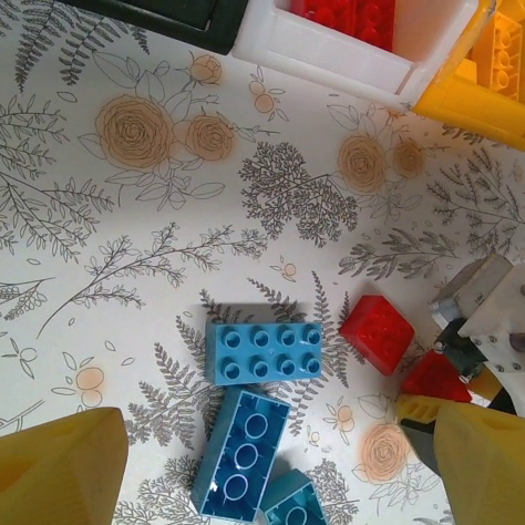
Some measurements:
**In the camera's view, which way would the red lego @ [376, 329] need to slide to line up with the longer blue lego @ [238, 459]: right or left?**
left

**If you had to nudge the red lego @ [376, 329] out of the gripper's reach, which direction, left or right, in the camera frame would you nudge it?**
right

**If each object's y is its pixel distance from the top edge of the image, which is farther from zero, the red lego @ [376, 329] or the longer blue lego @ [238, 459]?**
the longer blue lego

